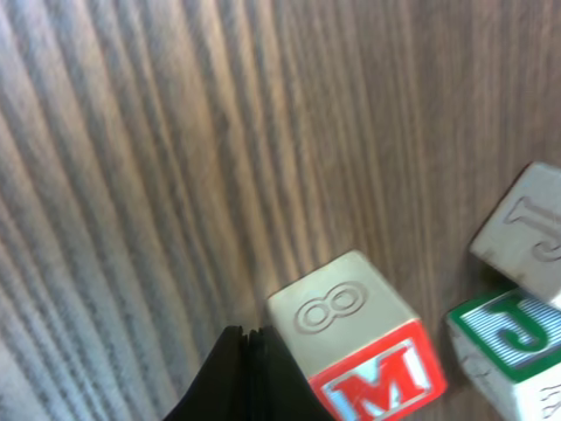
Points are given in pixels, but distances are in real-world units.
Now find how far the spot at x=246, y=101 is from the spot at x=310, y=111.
0.015m
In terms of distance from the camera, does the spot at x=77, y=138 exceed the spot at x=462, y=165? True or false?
false
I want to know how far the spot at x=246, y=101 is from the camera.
0.083m
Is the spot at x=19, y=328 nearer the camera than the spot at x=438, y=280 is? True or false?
true
